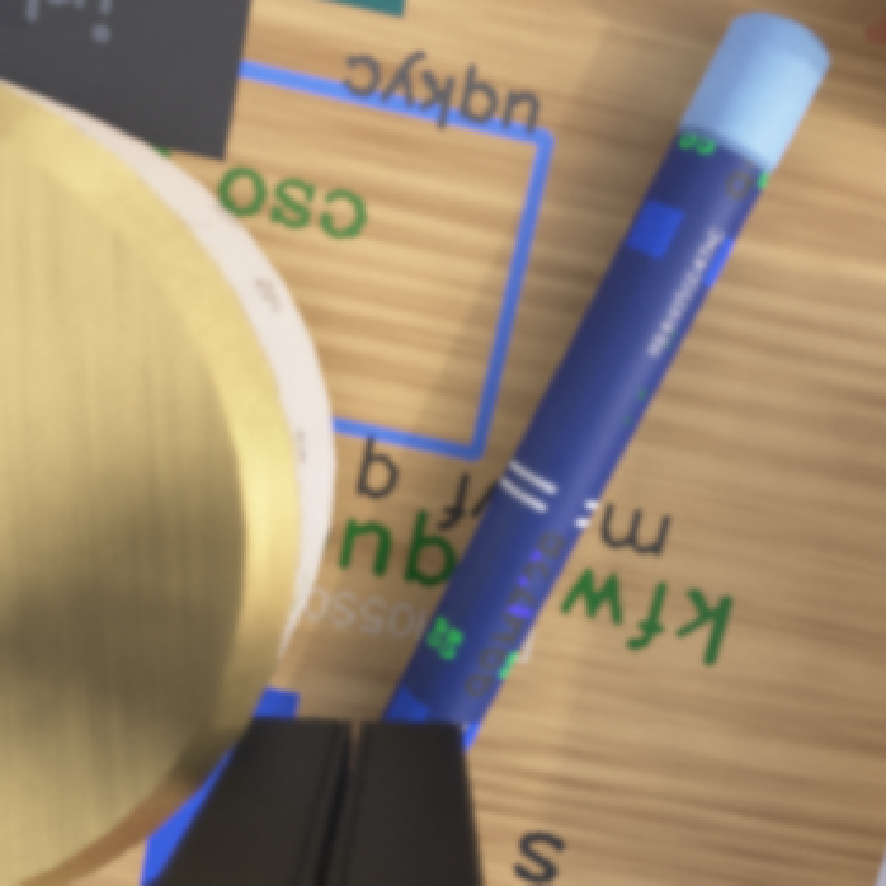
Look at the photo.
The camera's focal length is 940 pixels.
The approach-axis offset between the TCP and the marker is 13 millimetres.
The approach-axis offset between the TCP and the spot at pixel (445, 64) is 25 millimetres.
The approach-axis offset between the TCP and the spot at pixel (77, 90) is 24 millimetres.
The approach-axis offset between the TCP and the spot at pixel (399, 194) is 25 millimetres.
